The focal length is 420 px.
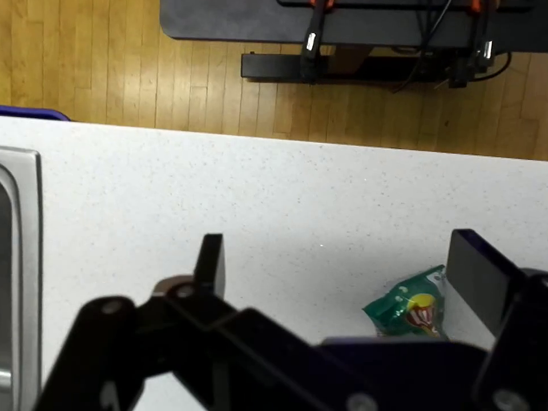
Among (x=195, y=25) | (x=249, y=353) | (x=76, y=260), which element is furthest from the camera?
(x=76, y=260)

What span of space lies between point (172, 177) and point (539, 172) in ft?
1.504

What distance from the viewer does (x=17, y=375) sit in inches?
24.27

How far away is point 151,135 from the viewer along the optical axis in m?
0.547

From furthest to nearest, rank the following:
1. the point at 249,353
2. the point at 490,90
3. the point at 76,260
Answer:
the point at 490,90, the point at 76,260, the point at 249,353

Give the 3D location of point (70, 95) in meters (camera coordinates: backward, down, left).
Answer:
(-1.432, -0.386, 0.715)

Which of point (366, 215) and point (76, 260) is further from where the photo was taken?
point (76, 260)

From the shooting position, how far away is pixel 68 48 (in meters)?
1.407

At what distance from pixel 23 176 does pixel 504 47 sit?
2.096 feet

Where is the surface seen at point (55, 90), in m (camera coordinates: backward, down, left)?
(-1.433, -0.405, 0.771)

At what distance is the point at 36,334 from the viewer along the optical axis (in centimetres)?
60.1

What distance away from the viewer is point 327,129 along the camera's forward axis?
139.6 centimetres

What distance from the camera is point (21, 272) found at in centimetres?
59.0

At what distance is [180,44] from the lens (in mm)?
1379

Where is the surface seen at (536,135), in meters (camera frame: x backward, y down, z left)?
(-1.372, -0.225, -0.841)

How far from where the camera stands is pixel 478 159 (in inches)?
20.44

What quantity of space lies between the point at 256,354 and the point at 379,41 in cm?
49.9

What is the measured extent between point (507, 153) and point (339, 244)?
1096mm

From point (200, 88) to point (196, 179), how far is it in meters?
0.932

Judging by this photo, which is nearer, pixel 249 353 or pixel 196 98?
pixel 249 353

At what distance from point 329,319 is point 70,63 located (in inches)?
52.09

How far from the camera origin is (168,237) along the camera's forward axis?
565mm
